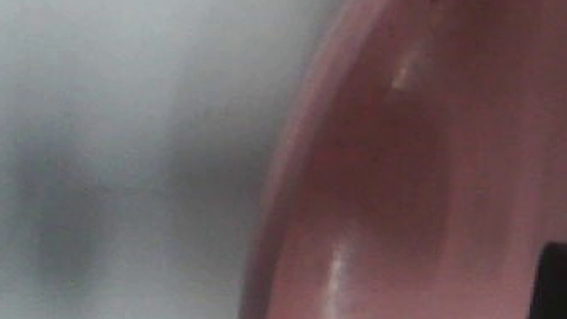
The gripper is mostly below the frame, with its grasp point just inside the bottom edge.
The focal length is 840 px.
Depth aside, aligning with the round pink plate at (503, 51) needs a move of 4.1 centimeters right and 3.2 centimeters up.
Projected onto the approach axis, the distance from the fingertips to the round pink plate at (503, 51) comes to 1.7 centimeters.
